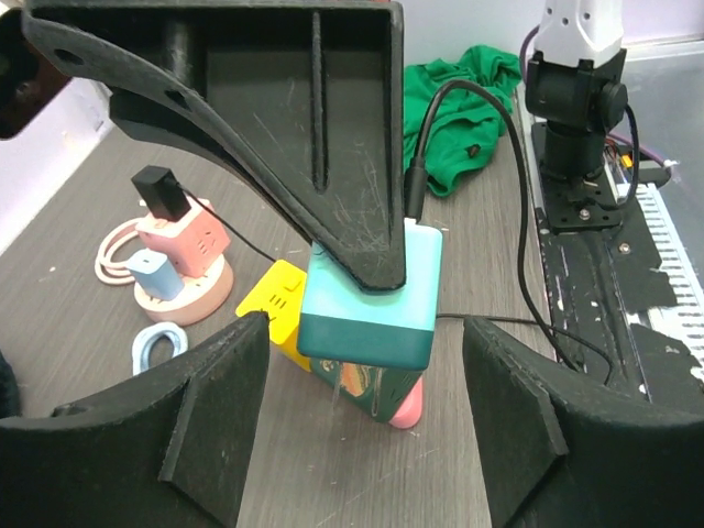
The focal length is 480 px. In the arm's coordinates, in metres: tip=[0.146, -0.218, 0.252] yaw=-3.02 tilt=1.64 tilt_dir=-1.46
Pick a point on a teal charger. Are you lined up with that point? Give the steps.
Teal charger: at (361, 327)
Going straight down, the gripper lands at: (364, 323)
Gap right in the picture ≈ 0.001 m
Gap up in the picture ≈ -0.007 m
Picture right, in the arm's axes = (cos(yaw), sin(yaw)) = (cos(-3.02), sin(-3.02)) = (-0.993, -0.121)
Picture up, in the arm's axes = (-sin(yaw), cos(yaw)) = (0.121, -0.993)
Move = gap right × picture right + gap up × picture up = 0.001 × (-0.993, -0.121) + (-0.007) × (0.121, -0.993) = (-0.002, 0.007) m
Goal = tip + move = (0.146, -0.218) + (-0.002, 0.007) = (0.144, -0.211) m
Length of the move = √((-0.002)² + 0.007²) = 0.007 m
Lined up (within 0.02 m)? 0.007 < 0.02, so yes
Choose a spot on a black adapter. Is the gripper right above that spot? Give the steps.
Black adapter: at (157, 186)
Going straight down, the gripper lands at: (364, 323)
Gap right in the picture ≈ -0.226 m
Gap up in the picture ≈ 0.273 m
Picture right, in the arm's axes = (cos(yaw), sin(yaw)) = (cos(-3.02), sin(-3.02)) = (-0.993, -0.121)
Picture up, in the arm's axes = (-sin(yaw), cos(yaw)) = (0.121, -0.993)
Move = gap right × picture right + gap up × picture up = -0.226 × (-0.993, -0.121) + 0.273 × (0.121, -0.993) = (0.257, -0.244) m
Goal = tip + move = (0.146, -0.218) + (0.257, -0.244) = (0.403, -0.462) m
Length of the move = √(0.257² + (-0.244)²) = 0.354 m
Lined up (within 0.02 m)? 0.354 ≥ 0.02, so no
